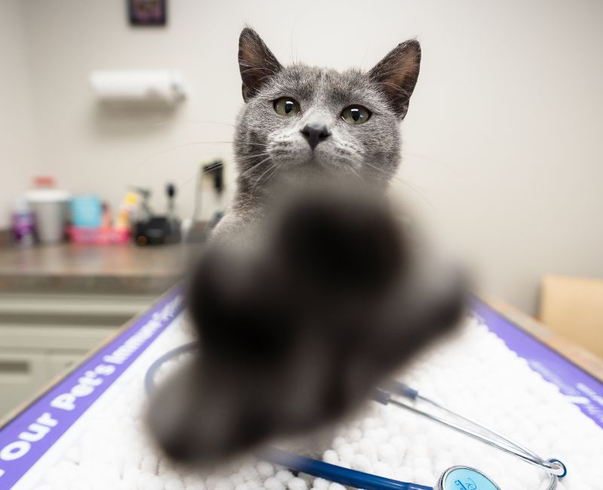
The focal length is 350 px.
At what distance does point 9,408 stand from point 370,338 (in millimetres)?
1250

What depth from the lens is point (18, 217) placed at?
1.23 meters

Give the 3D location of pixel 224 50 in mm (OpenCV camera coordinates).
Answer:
(-98, -248, 451)

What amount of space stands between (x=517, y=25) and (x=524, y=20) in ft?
0.05

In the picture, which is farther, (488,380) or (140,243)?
(140,243)

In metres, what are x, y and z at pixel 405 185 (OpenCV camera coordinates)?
(0.10, -0.06, 0.33)

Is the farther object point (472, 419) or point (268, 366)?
point (472, 419)

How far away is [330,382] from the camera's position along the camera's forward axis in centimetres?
22

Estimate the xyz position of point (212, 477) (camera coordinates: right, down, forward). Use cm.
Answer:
(-8, 22, 33)

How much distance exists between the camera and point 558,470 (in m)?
0.35

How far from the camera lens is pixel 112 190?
1120 mm

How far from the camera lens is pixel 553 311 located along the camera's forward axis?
800 mm

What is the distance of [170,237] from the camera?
726mm

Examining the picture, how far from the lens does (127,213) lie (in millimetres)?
1151

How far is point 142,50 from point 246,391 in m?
0.67

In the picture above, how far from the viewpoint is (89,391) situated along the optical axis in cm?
47

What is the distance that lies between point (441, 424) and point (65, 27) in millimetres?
1007

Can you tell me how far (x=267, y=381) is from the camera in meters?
0.21

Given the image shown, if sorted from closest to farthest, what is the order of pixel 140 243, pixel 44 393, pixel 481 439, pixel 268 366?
pixel 268 366 < pixel 481 439 < pixel 44 393 < pixel 140 243

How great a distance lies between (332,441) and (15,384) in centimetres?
105

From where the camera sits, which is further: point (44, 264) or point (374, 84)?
point (44, 264)

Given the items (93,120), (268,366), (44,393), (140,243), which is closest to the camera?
(268,366)

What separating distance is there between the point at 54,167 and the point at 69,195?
0.14 m
